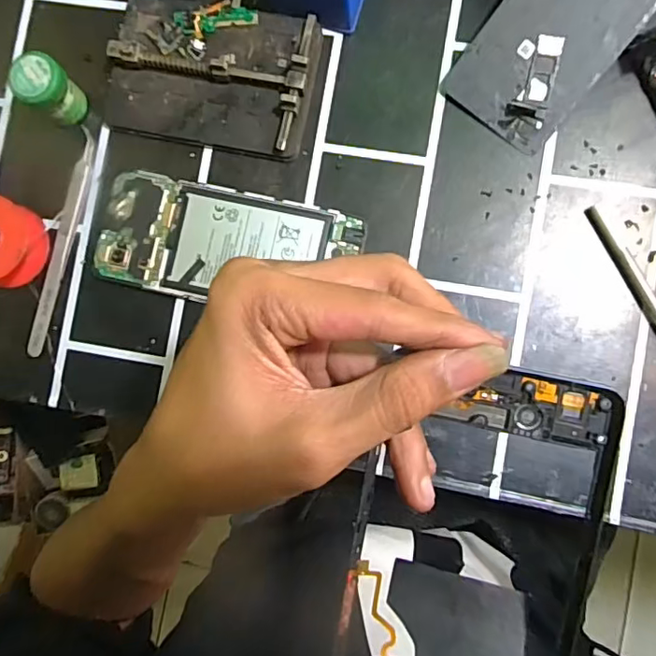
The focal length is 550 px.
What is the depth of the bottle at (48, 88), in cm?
34.4
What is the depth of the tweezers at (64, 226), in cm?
35.0
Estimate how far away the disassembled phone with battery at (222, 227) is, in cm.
34.7
